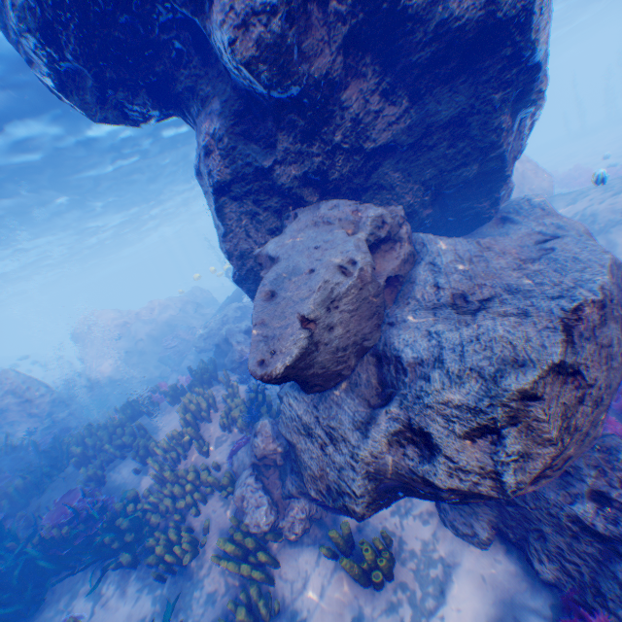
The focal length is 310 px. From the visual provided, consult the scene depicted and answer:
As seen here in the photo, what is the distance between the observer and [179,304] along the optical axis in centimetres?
2227

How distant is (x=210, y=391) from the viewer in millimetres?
9383

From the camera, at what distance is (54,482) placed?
908 cm

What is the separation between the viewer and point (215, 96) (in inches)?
207

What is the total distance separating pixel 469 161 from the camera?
5.88 metres

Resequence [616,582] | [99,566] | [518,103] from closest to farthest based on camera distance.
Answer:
[616,582] < [518,103] < [99,566]

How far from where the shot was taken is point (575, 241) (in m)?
5.15

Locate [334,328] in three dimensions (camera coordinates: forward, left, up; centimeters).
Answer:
(440, -34, -24)

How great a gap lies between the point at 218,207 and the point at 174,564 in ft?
23.2

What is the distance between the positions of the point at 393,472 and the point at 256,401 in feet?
18.1

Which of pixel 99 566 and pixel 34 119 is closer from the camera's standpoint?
pixel 99 566

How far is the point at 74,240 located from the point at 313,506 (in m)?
37.4

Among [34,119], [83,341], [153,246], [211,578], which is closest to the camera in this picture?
[211,578]

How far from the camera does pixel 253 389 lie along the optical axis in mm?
9031

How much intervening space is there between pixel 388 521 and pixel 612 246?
10031 millimetres

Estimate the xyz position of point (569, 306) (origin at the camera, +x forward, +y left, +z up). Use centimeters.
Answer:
(368, -305, 5)

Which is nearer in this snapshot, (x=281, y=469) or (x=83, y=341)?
(x=281, y=469)

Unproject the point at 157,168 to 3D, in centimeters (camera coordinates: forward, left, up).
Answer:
(2261, 1113, 1035)

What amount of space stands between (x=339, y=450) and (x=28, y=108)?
15.5 metres

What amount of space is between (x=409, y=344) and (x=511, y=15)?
442 cm

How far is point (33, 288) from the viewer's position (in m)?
49.7

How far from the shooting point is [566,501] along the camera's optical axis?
379 centimetres

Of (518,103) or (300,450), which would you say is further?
(518,103)
